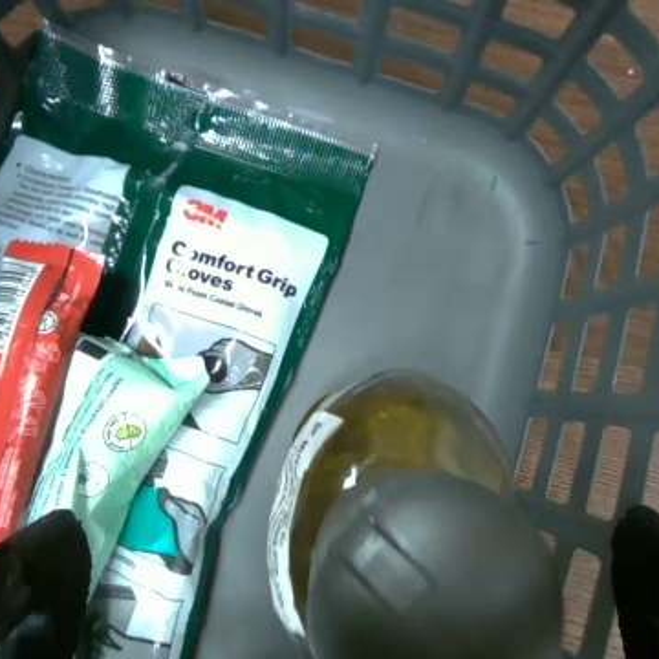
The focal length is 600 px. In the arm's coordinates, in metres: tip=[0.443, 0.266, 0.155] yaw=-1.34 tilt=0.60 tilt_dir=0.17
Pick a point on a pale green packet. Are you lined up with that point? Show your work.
Pale green packet: pixel (140, 394)
Spot straight below the gripper: (337, 473)
Gap right in the image ≈ -0.063 m
Gap up in the image ≈ 0.025 m
Image right, in the arm's axes = (cos(yaw), sin(yaw)) = (cos(-1.34), sin(-1.34)) = (0.229, -0.973)
Image up, in the arm's axes = (-sin(yaw), cos(yaw)) = (0.973, 0.229)
Move = gap right * image right + gap up * image up = -0.063 * (0.229, -0.973) + 0.025 * (0.973, 0.229) = (0.010, 0.067) m
Target = tip + move = (0.443, 0.266) + (0.010, 0.067) = (0.453, 0.333) m
Length of the move = sqrt(0.010^2 + 0.067^2) = 0.068 m
Lined up (within 0.02 m)? 0.068 >= 0.02, so no
